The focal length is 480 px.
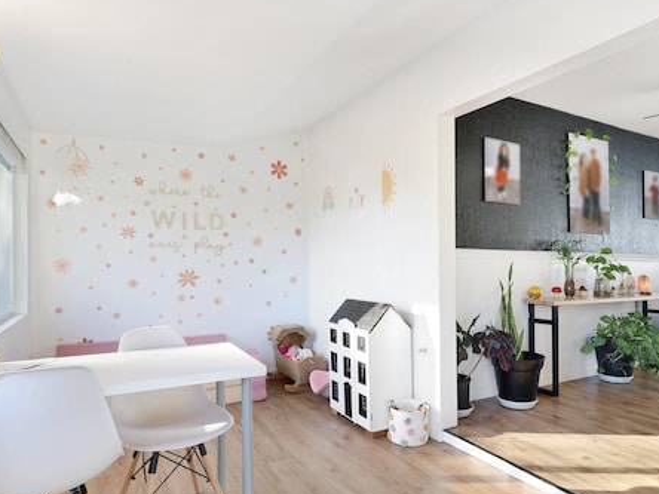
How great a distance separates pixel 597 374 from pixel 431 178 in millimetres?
2622

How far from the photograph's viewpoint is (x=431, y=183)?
298cm

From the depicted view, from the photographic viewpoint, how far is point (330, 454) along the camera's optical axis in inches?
107

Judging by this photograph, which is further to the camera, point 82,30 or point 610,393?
point 610,393

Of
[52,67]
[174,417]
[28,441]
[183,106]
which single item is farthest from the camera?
[183,106]

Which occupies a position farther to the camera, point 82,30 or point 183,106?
point 183,106

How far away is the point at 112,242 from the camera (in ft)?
13.6

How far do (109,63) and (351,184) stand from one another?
1.89 m

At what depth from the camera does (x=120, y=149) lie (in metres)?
4.20

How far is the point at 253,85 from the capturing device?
3.13 meters

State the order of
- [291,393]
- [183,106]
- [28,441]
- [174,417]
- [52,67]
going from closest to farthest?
[28,441] → [174,417] → [52,67] → [183,106] → [291,393]

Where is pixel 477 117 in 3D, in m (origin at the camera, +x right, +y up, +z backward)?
(1.12, 0.97, -3.62)

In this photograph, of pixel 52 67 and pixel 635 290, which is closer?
pixel 52 67

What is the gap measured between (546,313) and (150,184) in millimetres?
3508

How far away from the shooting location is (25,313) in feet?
11.7

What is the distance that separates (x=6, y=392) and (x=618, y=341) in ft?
13.5

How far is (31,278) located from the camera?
151 inches

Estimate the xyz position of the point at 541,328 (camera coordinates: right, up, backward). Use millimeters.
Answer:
(1758, -678, -3844)

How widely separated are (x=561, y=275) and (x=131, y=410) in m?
3.44

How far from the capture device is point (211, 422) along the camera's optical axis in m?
1.97

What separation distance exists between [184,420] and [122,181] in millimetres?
2740

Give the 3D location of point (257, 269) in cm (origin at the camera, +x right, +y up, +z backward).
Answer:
(-66, -22, -460)

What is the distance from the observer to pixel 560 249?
13.0ft
